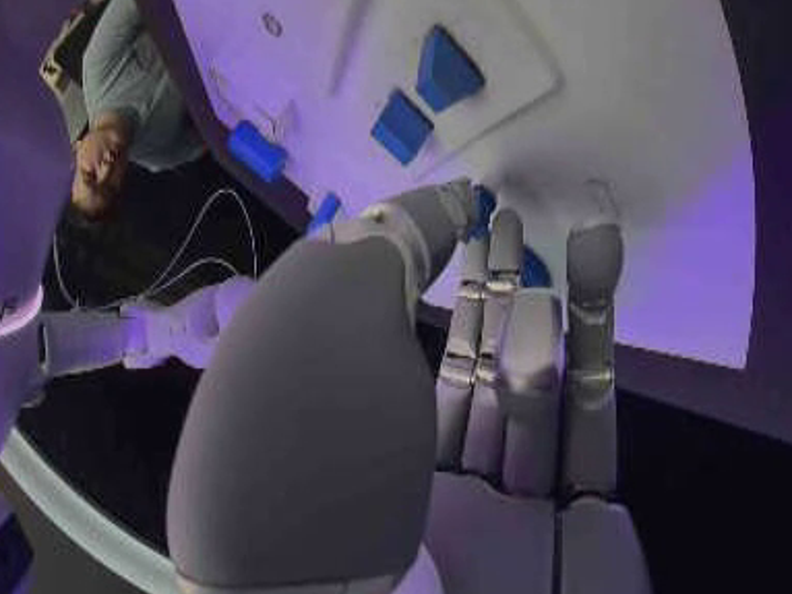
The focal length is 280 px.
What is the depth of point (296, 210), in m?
0.487
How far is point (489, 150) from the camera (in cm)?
11.9
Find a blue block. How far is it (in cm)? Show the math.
Location: (447, 73)
Endpoints: (422, 50), (464, 99)
Size in pixels = √((464 - 422)² + (99 - 50)²) = 65 px
Actual size ≈ 1.9 cm
Distance = focal length × actual size / size in pixels = 280 × 1.9 / 65 = 8.2 cm
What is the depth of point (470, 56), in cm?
7.8
